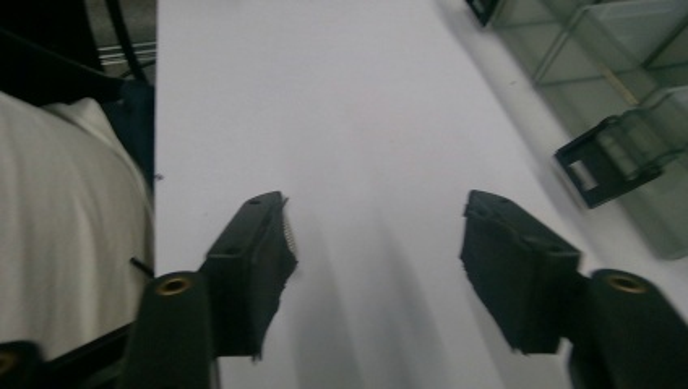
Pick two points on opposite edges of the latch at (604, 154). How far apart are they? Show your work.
True span ≈ 2.6 cm
Endpoints: (592, 129), (624, 191)
Apparent span = √((624 − 592)² + (191 − 129)²) = 70 px
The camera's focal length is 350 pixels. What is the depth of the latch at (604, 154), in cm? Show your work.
Distance from the camera = focal length × true span / apparent span = 350 × 2.6 / 70 = 13.0 cm
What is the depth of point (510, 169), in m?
0.15
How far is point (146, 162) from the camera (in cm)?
22.0
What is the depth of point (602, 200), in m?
0.13
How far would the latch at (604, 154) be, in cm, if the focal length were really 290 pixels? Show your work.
Distance from the camera = focal length × true span / apparent span = 290 × 2.6 / 70 = 10.8 cm
